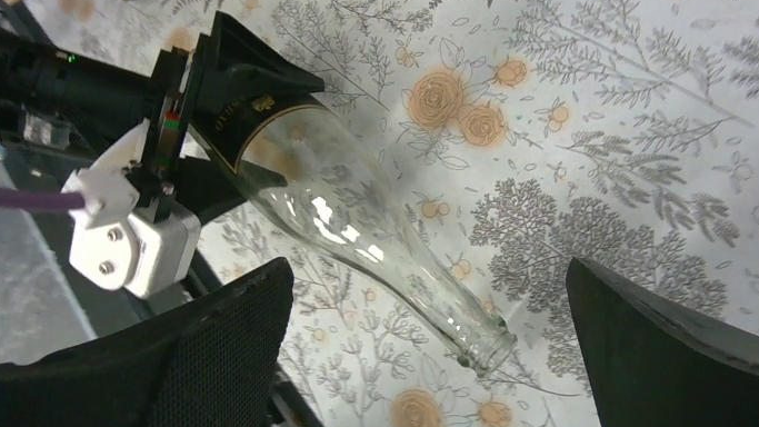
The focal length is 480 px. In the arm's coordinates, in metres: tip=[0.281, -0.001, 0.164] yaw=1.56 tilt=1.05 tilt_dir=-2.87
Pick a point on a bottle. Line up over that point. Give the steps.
Bottle: at (302, 169)
Spot straight below the gripper: (550, 266)
Error right in the image ≈ -0.143 m
Error up in the image ≈ 0.062 m
Image right, in the arm's axes = (cos(yaw), sin(yaw)) = (cos(1.56), sin(1.56)) = (0.011, 1.000)
Image up, in the arm's axes = (-sin(yaw), cos(yaw)) = (-1.000, 0.011)
Move = error right × image right + error up × image up = -0.143 × (0.011, 1.000) + 0.062 × (-1.000, 0.011) = (-0.064, -0.142) m
New position = tip + move = (0.281, -0.001) + (-0.064, -0.142) = (0.217, -0.143) m
Length of the move = √((-0.064)² + (-0.142)²) = 0.156 m
Lined up before the move (within 0.02 m)? 0.156 ≥ 0.02, so no
